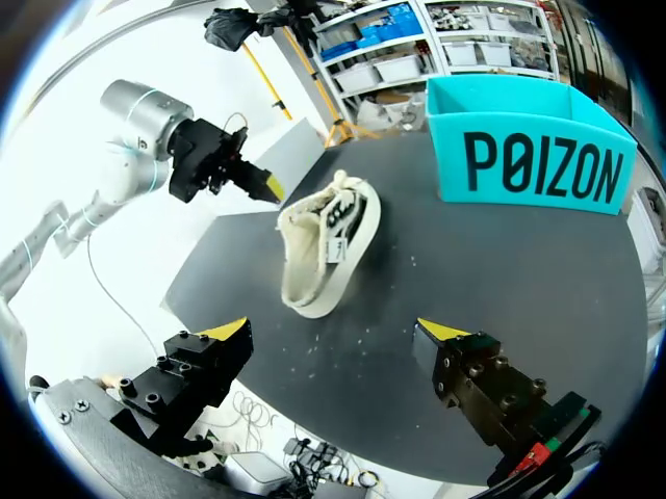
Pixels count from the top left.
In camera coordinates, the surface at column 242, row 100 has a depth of 1500 mm.
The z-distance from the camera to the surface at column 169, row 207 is 1206 mm.
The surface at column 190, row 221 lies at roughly 1366 mm from the camera.
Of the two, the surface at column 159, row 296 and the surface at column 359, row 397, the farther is the surface at column 159, row 296.
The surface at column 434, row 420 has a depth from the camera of 158 mm.
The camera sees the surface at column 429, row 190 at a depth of 366 mm.
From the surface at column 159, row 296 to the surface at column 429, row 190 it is 1589 mm.
